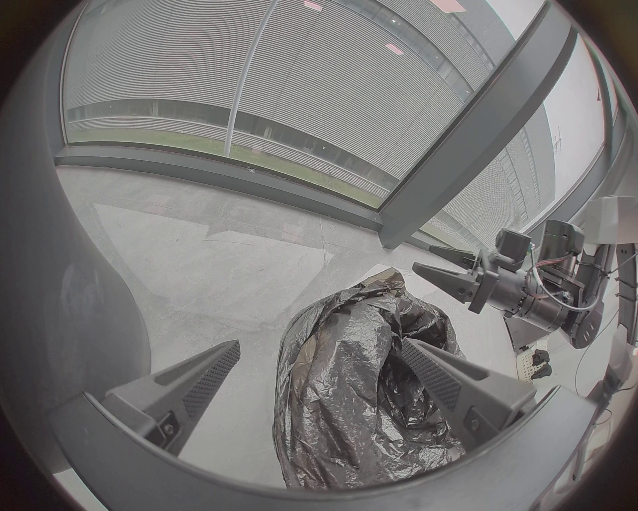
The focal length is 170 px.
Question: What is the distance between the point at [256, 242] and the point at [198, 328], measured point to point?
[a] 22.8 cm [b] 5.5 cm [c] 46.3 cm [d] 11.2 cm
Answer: a

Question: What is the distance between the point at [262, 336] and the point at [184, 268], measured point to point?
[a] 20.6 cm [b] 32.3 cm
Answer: a

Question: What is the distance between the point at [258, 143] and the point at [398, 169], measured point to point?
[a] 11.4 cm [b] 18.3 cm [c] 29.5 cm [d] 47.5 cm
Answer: d

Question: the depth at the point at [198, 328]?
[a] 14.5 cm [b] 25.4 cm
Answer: b

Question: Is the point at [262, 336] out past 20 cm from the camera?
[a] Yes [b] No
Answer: a

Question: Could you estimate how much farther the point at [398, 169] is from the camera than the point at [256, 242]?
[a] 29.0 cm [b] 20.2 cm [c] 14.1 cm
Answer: c

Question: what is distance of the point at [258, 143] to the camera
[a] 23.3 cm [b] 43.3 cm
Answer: b

